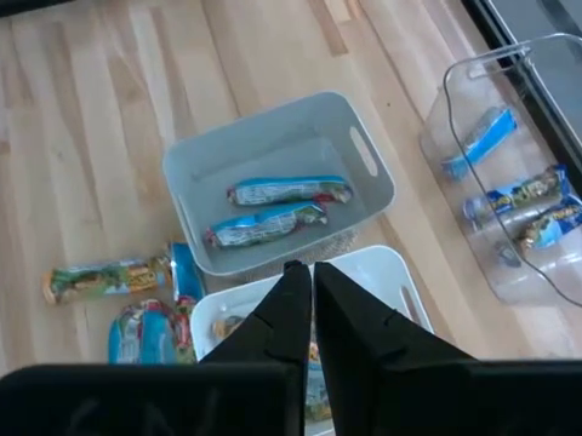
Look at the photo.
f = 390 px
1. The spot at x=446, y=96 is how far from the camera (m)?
0.39 metres
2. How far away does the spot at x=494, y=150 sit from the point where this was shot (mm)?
478 millimetres
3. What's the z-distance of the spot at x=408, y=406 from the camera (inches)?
2 inches
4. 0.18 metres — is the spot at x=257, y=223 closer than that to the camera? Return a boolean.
False
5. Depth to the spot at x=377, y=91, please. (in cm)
50 centimetres
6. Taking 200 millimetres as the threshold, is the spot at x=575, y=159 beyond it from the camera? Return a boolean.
True
